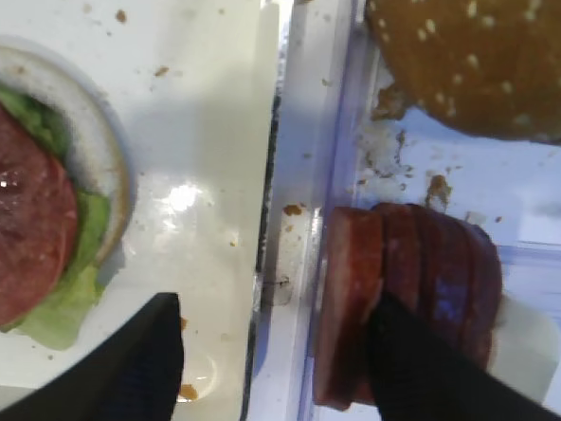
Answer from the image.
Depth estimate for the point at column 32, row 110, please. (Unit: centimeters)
14.5cm from the camera.

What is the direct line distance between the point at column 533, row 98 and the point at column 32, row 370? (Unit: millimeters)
The distance is about 207mm.

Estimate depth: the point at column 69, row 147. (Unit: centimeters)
Its depth is about 15.2cm.

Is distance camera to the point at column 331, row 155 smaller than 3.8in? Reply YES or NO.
NO.

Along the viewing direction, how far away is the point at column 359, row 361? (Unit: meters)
Roughly 0.127m from the viewpoint.

